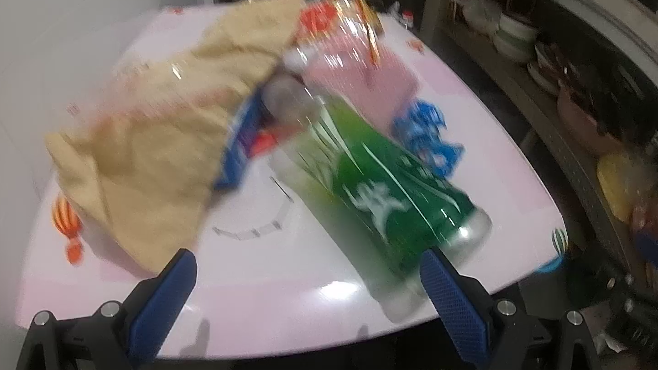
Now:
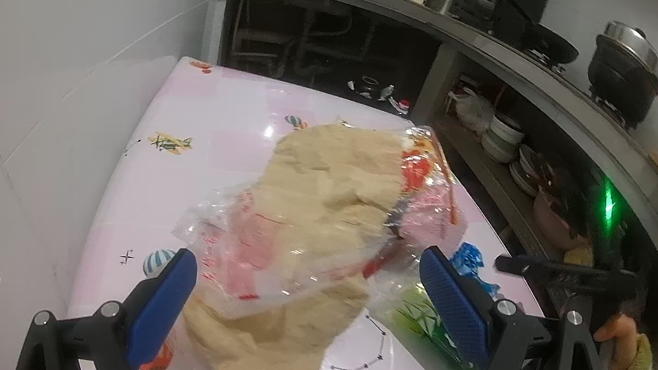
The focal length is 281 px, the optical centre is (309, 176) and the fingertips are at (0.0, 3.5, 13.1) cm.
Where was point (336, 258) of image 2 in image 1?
[181, 90]
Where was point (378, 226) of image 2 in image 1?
[262, 69]
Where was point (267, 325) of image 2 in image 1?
[114, 155]
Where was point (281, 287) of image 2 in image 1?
[122, 115]
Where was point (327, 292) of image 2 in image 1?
[177, 125]
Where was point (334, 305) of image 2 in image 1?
[191, 143]
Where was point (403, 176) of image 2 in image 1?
[302, 23]
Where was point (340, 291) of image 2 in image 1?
[191, 124]
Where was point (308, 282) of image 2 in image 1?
[149, 110]
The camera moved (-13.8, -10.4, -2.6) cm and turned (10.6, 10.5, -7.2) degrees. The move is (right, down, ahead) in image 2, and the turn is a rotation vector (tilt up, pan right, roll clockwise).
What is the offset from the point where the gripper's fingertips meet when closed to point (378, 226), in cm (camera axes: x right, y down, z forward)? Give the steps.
Match in image 1: (262, 69)
Lens distortion: small
With the camera's turn undone = (262, 69) rotated by (-10.6, -10.5, 7.2) degrees = (222, 114)
Shift in x = 222 - 378 = -156 px
Pixels from centre = 222 - 309 = -87 px
Depth = (focal length * move right - pixels from centre * move ahead) / shift = (281 * (-13.8) - (-87) * (-2.6)) / (-156) = (-3877.8 - 226.2) / (-156) = -4104 / (-156) = 26.3 cm
Right of the camera: about 6.7 cm
Down from the camera: about 4.8 cm
Offset = (right, down, depth) - fingertips = (6.7, 4.8, 26.3) - (0.0, 3.5, 13.1) = (6.7, 1.3, 13.2) cm
Is that point where the fingertips would close? no
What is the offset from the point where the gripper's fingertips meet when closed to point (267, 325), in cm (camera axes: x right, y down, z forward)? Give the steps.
Match in image 1: (114, 155)
Lens distortion: too large to triangulate
Estimated depth: about 16.5 cm
Right of the camera: about -2.8 cm
Down from the camera: about 9.9 cm
Offset = (right, down, depth) - fingertips = (-2.8, 9.9, 16.5) - (0.0, 3.5, 13.1) = (-2.8, 6.4, 3.4) cm
Is that point where the fingertips would close? no
